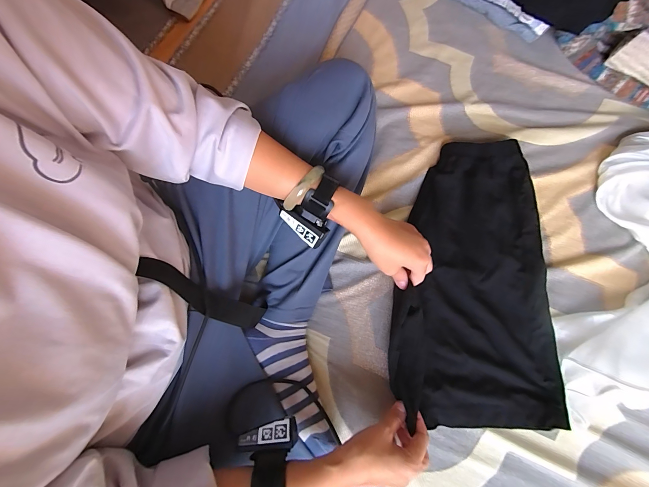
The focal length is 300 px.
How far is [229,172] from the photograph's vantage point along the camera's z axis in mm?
350

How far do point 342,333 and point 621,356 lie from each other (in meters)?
0.39

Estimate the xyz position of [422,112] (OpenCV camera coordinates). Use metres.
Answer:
(0.177, -0.237, 0.548)

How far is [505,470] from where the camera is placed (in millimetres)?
418

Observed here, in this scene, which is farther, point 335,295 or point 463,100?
point 463,100

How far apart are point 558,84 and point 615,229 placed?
11.35 inches

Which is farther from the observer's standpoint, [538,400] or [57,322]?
[538,400]

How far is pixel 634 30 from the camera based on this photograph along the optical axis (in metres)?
0.52

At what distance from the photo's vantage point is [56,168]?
20.5cm

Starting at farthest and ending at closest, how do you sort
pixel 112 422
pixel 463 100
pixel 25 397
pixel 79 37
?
1. pixel 463 100
2. pixel 112 422
3. pixel 79 37
4. pixel 25 397

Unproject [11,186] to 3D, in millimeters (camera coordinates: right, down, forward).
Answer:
(-196, -36, 190)

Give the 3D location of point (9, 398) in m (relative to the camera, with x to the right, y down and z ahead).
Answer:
(-0.188, 0.092, 0.181)

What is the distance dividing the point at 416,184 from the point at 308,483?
441 millimetres

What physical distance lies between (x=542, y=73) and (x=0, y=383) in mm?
828

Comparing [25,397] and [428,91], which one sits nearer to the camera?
[25,397]

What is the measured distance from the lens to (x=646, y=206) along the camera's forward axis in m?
0.47

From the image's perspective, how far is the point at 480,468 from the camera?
419mm

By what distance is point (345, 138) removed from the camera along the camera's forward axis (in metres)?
0.41

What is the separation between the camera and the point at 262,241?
0.47 m

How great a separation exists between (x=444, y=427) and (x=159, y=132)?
1.676ft

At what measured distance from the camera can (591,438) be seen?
16.77 inches

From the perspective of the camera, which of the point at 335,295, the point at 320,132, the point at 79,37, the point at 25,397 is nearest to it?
the point at 25,397

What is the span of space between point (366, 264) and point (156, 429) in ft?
1.15
